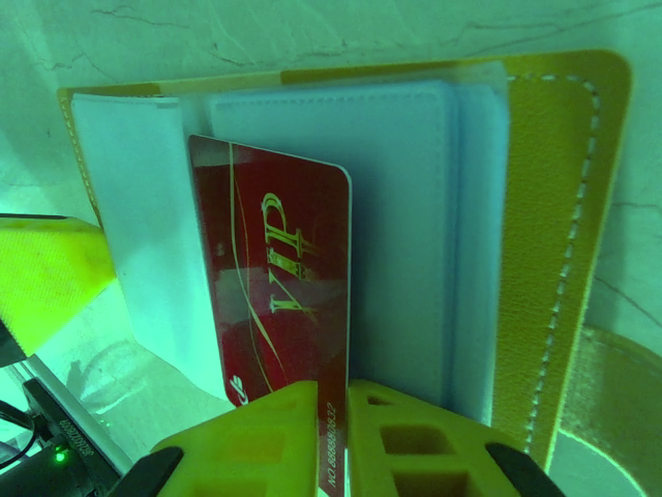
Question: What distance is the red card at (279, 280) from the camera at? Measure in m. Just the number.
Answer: 0.088

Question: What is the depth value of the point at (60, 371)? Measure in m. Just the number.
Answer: 0.295

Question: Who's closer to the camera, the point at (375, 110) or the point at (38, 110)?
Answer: point at (375, 110)

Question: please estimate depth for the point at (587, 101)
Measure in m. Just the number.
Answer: 0.054

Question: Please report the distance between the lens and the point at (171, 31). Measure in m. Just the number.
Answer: 0.104

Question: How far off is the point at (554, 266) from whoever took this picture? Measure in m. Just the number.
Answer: 0.063

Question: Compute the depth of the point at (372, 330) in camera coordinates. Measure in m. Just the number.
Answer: 0.079

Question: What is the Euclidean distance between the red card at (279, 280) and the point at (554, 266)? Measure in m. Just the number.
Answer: 0.052

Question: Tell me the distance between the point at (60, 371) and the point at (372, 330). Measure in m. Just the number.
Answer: 0.306

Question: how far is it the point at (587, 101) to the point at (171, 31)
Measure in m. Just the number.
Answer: 0.097

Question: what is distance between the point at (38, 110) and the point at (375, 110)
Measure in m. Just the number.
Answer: 0.172

